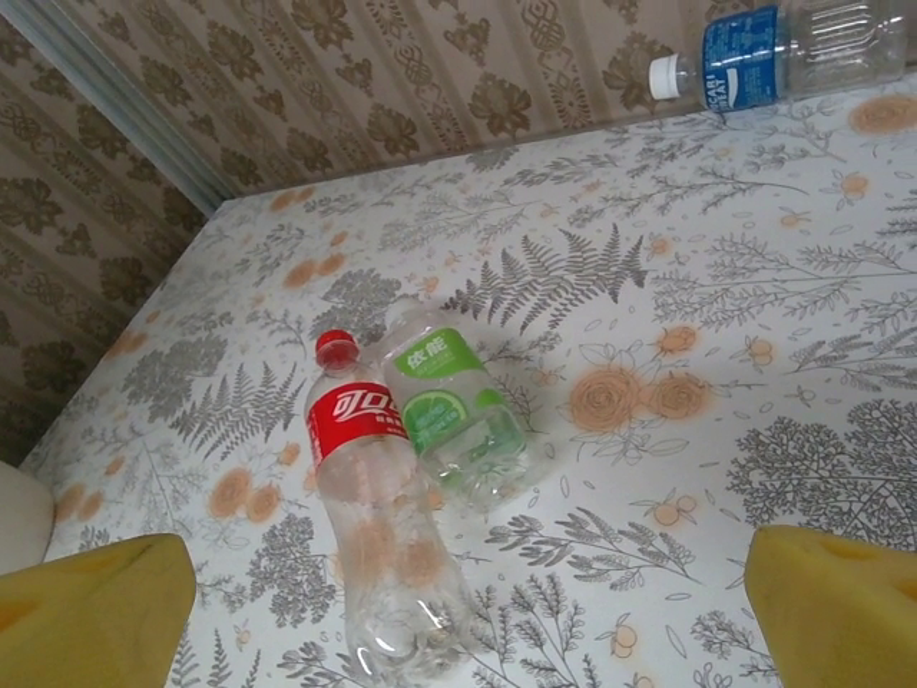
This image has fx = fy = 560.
Edge to edge, how wide is the green lime label near <440, 354>?
Options: 0.9 inches | 0.5 inches | 1.8 inches
-> 1.8 inches
Checking: how far is the green lime label near <440, 354> from my camera right now?
Options: 33.1 inches | 13.0 inches | 20.8 inches
-> 13.0 inches
